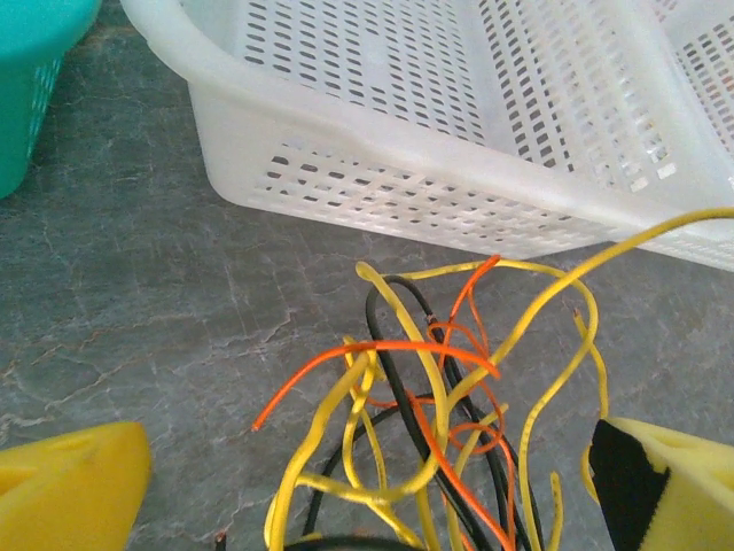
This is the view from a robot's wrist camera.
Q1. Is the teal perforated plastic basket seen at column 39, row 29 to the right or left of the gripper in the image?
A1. Left.

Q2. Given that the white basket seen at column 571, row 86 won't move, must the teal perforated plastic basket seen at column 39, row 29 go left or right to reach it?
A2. Right.

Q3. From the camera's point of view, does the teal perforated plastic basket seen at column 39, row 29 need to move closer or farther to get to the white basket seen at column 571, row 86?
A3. Farther.

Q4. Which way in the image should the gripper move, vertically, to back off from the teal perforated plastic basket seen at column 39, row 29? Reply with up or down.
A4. Down.

